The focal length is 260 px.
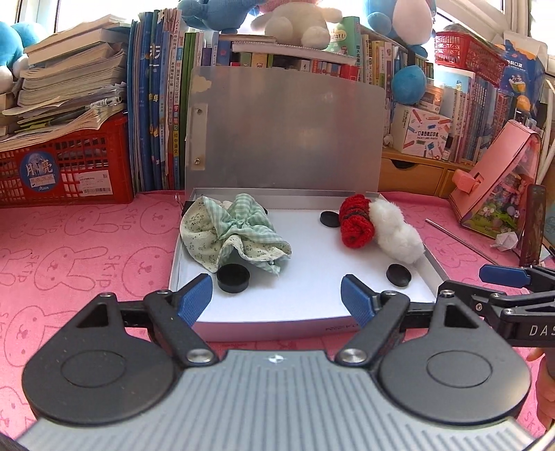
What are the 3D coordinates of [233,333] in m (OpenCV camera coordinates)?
(-0.035, 0.095, 0.196)

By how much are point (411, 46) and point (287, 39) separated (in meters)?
0.289

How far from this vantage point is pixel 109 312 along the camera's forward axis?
0.238ft

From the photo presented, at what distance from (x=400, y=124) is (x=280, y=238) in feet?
1.197

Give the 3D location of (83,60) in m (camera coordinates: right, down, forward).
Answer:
(-0.273, -0.221, 0.236)

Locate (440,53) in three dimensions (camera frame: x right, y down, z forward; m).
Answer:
(0.414, -0.418, 0.462)

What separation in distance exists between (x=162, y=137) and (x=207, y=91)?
0.099 m

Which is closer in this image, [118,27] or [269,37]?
[118,27]

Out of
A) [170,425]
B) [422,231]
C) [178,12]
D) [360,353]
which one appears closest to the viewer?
[170,425]

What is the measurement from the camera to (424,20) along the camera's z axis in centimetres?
36.6

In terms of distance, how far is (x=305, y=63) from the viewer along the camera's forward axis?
0.374 meters

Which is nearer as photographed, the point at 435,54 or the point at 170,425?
the point at 170,425

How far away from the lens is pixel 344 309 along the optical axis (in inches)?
9.85

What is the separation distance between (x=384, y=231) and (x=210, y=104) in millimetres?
300

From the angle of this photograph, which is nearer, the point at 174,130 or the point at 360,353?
the point at 360,353

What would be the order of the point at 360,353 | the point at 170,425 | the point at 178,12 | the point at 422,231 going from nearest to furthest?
the point at 170,425, the point at 360,353, the point at 178,12, the point at 422,231

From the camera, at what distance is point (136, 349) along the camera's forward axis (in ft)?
0.184

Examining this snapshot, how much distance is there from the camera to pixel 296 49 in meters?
0.349

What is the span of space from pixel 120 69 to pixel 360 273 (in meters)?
0.424

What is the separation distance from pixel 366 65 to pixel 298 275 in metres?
0.405

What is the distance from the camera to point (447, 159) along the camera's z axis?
0.475 metres

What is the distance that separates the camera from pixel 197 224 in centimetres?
28.1

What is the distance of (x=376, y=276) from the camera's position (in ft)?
0.965
